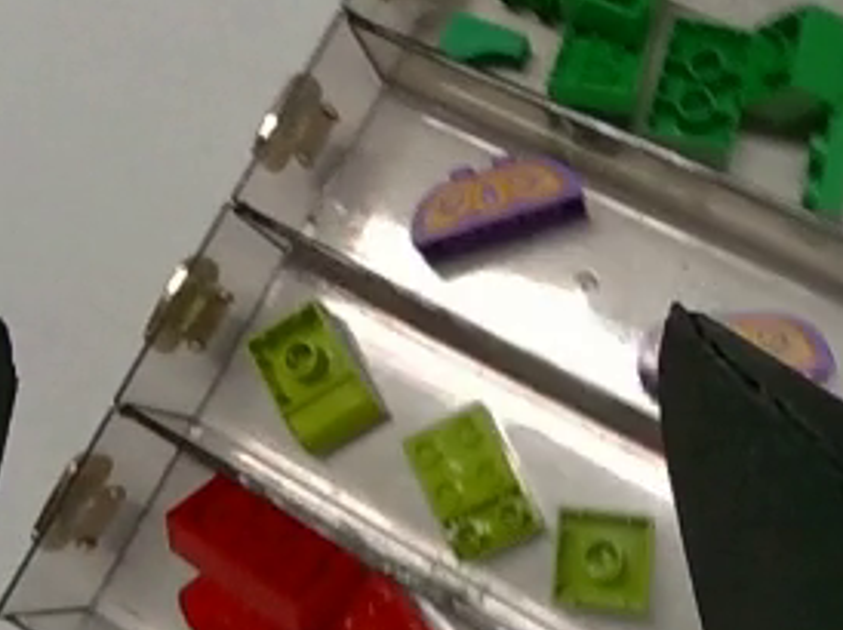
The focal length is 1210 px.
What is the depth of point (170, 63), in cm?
51.8
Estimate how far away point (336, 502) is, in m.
0.45
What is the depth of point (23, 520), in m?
0.47
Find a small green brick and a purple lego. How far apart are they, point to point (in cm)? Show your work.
Small green brick: pixel (804, 47), depth ≈ 40.3 cm
Purple lego: pixel (518, 198), depth ≈ 42.9 cm
Gap across the image ≈ 10.6 cm
Depth gap = 42.9 − 40.3 = 2.6 cm
Distance = √(gap across the image² + depth gap²) = √(10.6² + 2.6²) = 10.9 cm
